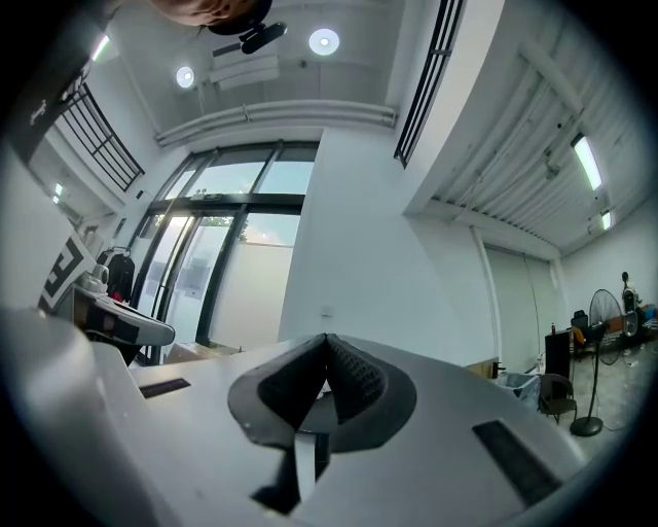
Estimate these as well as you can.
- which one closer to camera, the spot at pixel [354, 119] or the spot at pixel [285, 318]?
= spot at pixel [285, 318]
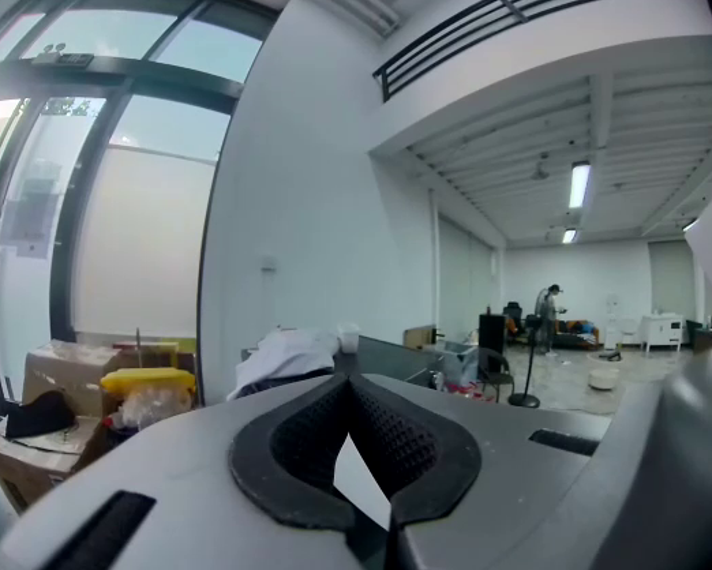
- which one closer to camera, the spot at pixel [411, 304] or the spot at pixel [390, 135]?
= spot at pixel [390, 135]
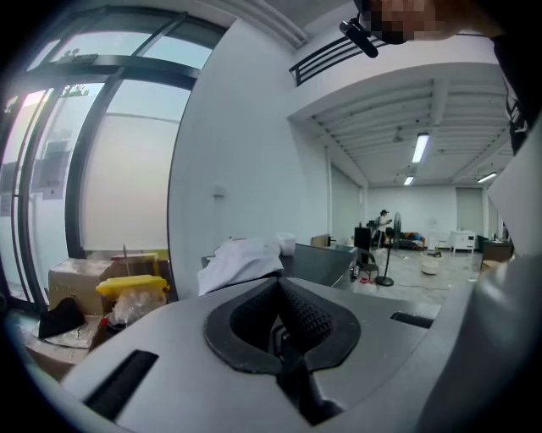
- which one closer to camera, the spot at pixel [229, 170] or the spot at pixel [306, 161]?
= spot at pixel [229, 170]
